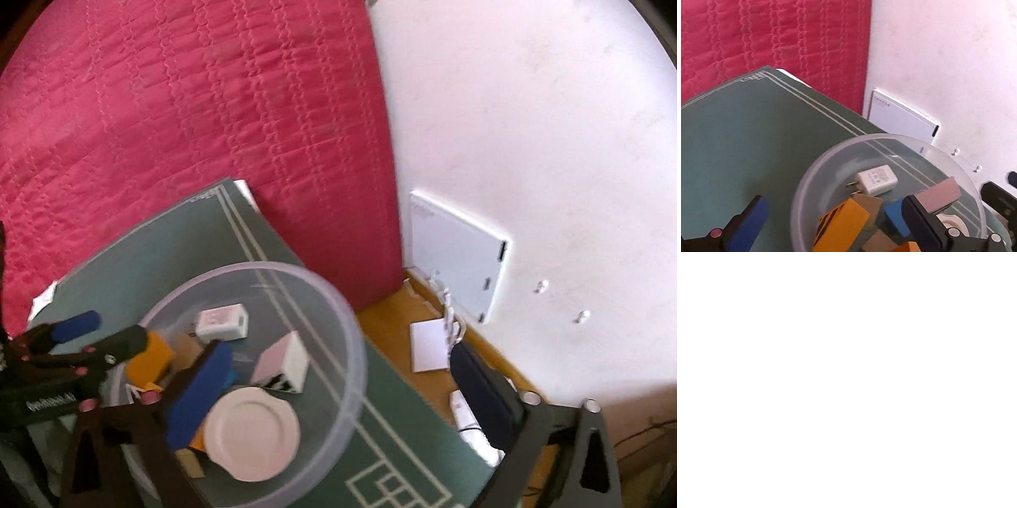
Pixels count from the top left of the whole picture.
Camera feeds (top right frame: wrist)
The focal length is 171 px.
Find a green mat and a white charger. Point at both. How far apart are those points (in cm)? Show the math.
Green mat: pixel (711, 153), depth ≈ 23.4 cm
White charger: pixel (876, 179), depth ≈ 19.0 cm
Difference across the image ≈ 26.2 cm
Depth difference = 23.4 - 19.0 = 4.4 cm
Distance = √(difference across the image² + depth difference²) = √(26.2² + 4.4²) = 26.6 cm
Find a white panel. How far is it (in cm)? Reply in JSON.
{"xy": [901, 118], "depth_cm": 82.2}
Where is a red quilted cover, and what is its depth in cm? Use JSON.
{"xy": [738, 23], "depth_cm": 34.9}
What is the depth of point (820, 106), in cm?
33.4
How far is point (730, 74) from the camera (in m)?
0.43
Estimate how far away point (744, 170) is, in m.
0.22
